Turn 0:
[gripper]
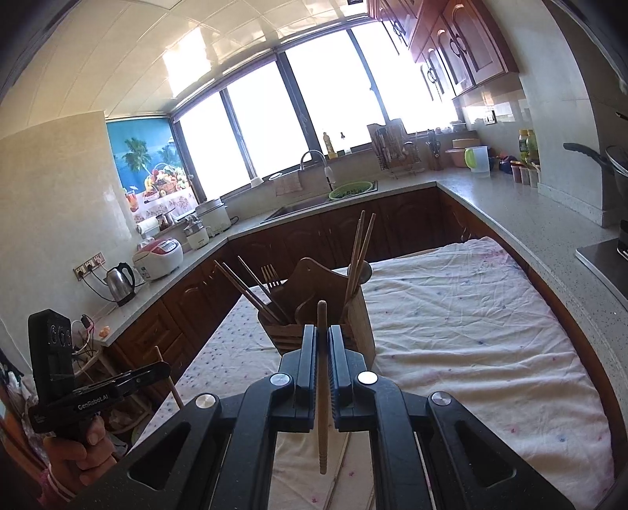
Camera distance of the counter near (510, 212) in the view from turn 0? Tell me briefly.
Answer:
The depth is 53 cm.
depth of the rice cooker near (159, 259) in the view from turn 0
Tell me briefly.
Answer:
Roughly 116 cm.
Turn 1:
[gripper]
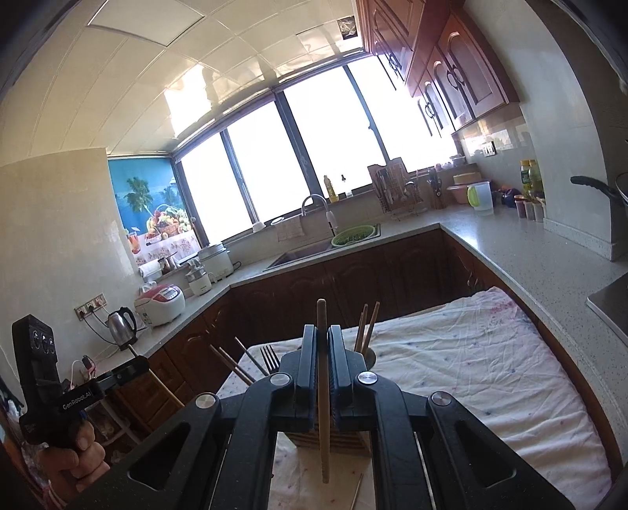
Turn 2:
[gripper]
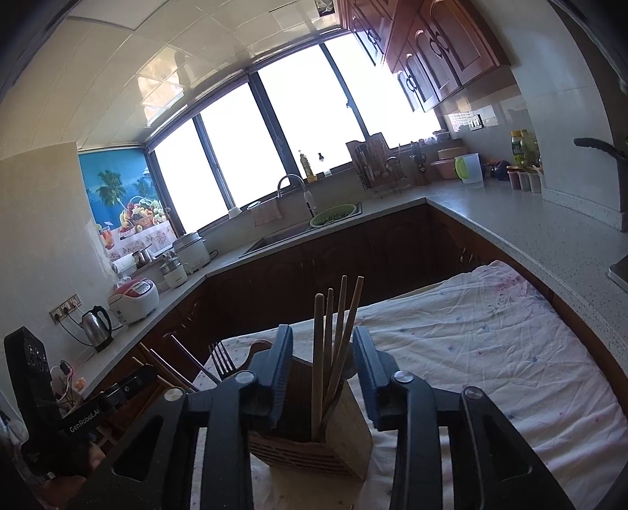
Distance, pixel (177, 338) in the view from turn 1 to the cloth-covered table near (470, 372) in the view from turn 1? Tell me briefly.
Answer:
Estimated: 129 cm.
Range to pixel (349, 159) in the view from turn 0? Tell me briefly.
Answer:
Estimated at 170 cm.
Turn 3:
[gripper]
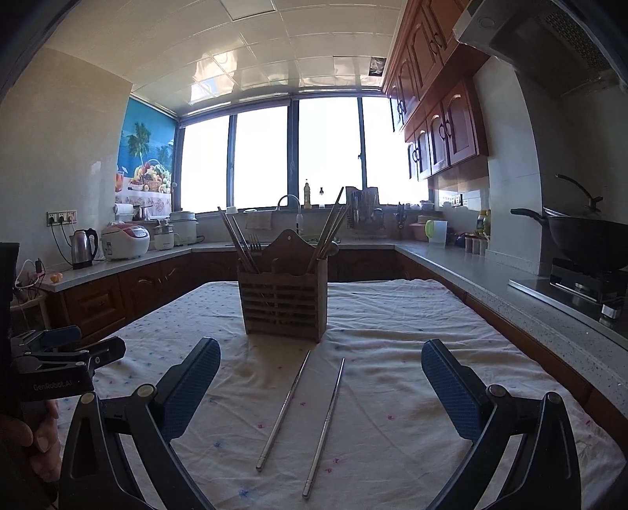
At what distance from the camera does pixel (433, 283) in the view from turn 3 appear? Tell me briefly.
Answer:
Estimated at 69 cm.
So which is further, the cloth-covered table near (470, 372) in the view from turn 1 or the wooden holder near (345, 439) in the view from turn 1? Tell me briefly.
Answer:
the cloth-covered table
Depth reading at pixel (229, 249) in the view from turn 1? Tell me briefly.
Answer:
About 221 cm.
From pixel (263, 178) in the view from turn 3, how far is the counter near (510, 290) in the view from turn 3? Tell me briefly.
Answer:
Somewhere around 222 cm.
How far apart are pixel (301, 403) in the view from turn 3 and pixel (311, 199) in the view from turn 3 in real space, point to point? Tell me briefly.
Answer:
I'd say 203 cm.
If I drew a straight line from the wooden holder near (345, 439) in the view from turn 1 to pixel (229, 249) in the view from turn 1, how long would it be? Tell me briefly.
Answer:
Around 217 cm, point to point.
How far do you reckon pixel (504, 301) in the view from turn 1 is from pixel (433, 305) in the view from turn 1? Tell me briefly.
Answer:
About 93 cm apart.
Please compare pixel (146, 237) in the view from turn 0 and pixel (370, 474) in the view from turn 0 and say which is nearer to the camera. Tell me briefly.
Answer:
That's pixel (370, 474) in the view from turn 0.
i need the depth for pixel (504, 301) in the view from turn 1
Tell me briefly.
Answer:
Roughly 46 cm.
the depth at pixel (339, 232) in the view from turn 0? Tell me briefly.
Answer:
Approximately 144 cm.
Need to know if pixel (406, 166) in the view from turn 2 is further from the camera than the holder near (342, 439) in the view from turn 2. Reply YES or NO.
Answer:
YES
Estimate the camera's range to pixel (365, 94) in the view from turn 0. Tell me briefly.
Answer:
Roughly 158 cm.
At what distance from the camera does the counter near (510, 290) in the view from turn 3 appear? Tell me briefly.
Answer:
Its depth is about 42 cm.
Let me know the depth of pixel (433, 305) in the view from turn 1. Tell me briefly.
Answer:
Pixel (433, 305) in the view from turn 1 sits about 134 cm away.
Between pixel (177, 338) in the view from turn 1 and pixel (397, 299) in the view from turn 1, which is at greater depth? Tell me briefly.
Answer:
Pixel (397, 299) in the view from turn 1, it's more distant.
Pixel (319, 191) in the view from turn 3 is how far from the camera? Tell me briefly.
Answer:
Close to 204 cm.
